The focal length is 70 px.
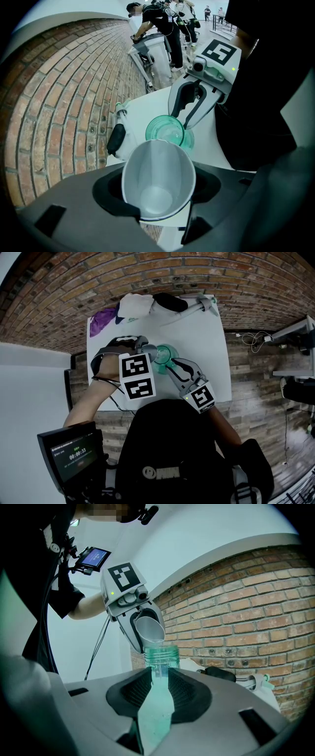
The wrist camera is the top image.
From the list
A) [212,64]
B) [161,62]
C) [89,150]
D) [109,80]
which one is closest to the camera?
[212,64]

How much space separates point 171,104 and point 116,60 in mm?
946

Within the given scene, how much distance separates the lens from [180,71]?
1379mm

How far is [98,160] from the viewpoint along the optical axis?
305 mm

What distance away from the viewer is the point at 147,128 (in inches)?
4.85

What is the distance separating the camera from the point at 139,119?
0.421 m

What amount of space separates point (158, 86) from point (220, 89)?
4.933ft

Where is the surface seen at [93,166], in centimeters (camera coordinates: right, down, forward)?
(-30.7, 20.0, 26.7)

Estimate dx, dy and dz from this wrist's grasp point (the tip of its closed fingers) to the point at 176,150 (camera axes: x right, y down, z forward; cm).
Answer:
(2.0, -1.8, -0.8)

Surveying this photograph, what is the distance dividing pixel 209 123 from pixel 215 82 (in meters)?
0.251

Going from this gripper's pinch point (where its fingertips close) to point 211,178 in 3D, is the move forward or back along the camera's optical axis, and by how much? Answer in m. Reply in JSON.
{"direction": "back", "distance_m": 0.059}

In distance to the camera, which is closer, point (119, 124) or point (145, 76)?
point (119, 124)

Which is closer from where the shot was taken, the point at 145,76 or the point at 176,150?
the point at 176,150

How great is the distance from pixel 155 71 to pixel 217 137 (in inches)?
76.41

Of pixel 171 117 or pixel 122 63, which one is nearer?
pixel 171 117

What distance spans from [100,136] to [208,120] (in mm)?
564

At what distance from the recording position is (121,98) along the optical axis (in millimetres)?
616

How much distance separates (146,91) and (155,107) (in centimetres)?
115.7

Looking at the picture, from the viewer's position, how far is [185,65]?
4.556ft

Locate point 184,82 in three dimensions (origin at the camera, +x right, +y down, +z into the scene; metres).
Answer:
(0.058, -0.090, 0.142)

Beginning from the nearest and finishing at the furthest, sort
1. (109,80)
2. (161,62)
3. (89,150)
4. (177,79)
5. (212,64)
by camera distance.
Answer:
(212,64) → (177,79) → (89,150) → (109,80) → (161,62)

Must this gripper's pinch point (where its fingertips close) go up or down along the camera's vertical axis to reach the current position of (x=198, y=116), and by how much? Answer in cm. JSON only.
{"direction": "up", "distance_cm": 6.9}

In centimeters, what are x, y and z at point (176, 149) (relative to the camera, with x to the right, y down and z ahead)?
(2.8, 3.5, 10.2)

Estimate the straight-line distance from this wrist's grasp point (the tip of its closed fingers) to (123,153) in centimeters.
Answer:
36.2

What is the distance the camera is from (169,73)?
1.310 m

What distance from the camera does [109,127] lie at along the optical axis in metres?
0.430

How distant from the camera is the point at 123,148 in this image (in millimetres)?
401
